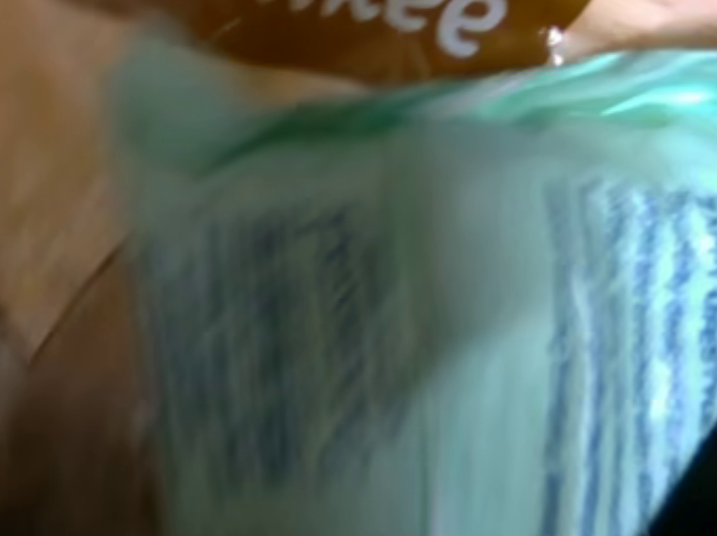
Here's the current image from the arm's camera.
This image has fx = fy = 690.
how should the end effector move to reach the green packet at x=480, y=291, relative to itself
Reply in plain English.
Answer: Travel 0.8 inches right, 1.2 inches up and 0.4 inches back.
